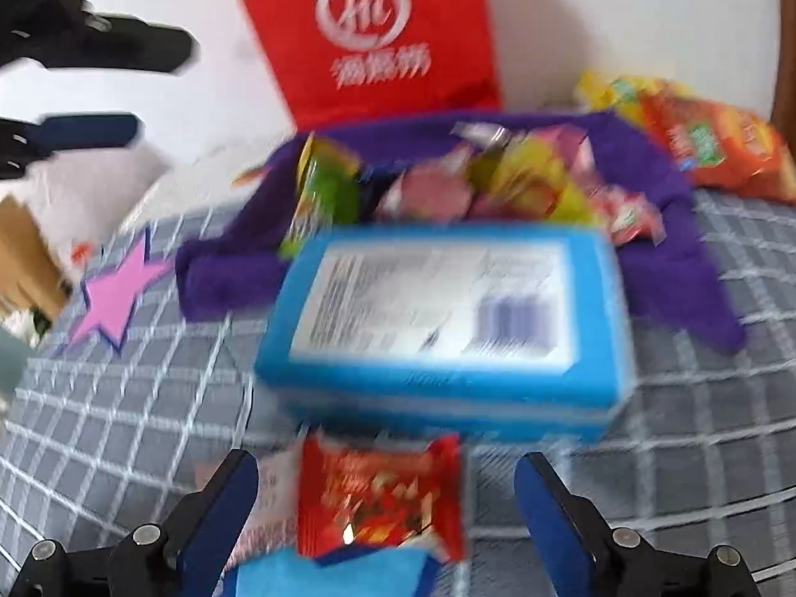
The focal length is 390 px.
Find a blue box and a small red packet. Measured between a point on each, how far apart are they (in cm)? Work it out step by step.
Blue box: pixel (442, 314), depth ≈ 15.4 cm
Small red packet: pixel (379, 504), depth ≈ 15.3 cm
Gap across the image ≈ 8.1 cm
Depth gap = 15.4 - 15.3 = 0.1 cm
Straight-line distance = √(gap across the image² + depth gap²) = √(8.1² + 0.1²) = 8.1 cm
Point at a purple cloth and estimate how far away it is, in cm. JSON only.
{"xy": [665, 172], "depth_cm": 21.1}
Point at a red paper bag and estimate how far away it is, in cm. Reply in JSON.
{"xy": [372, 13], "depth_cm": 25.6}
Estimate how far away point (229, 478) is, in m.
0.090
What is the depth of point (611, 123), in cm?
26.4
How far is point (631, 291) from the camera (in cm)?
18.5
